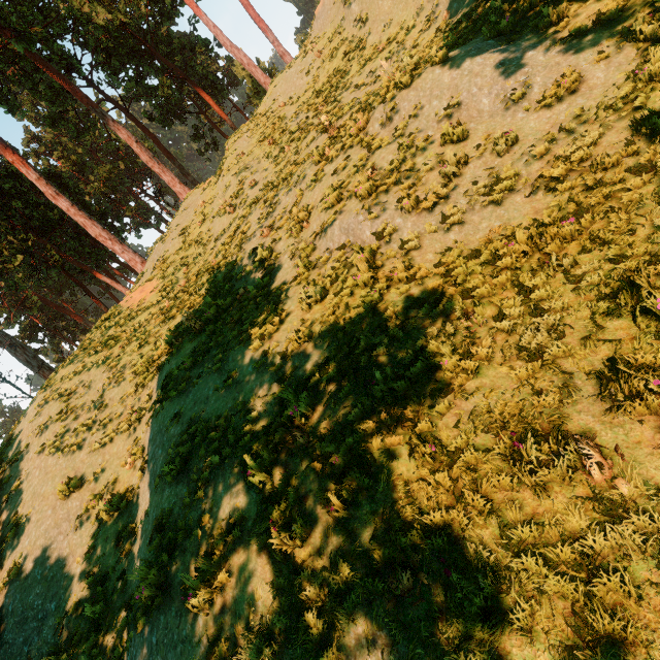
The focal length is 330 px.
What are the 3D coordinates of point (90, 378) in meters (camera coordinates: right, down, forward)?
(-9.88, 2.02, 13.60)

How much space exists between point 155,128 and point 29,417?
3428 inches

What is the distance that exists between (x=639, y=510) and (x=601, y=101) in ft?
23.0

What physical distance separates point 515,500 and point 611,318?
2500mm

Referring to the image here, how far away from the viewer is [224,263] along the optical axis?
14.4 m

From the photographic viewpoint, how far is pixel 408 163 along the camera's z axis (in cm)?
823

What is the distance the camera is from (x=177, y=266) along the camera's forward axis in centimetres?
1794

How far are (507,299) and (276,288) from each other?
19.9 ft

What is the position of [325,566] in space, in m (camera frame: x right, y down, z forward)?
(-0.06, 3.08, 4.29)

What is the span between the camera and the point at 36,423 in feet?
43.2

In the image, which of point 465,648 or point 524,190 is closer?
point 465,648

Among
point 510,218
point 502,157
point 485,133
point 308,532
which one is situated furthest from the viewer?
point 485,133

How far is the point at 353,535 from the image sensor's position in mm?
4312

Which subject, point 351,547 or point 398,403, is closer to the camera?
point 351,547

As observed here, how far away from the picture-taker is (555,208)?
18.7 feet

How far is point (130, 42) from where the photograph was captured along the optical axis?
32.1 metres

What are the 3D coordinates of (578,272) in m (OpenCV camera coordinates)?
(3.59, -0.83, 4.78)

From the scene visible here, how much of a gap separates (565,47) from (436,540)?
9.91 metres

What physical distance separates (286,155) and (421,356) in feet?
49.4

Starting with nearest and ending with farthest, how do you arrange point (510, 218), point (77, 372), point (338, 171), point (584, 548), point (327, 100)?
1. point (584, 548)
2. point (510, 218)
3. point (338, 171)
4. point (77, 372)
5. point (327, 100)

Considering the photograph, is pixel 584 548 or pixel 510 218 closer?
pixel 584 548

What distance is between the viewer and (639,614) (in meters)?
2.66

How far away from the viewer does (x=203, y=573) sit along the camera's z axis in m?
5.23
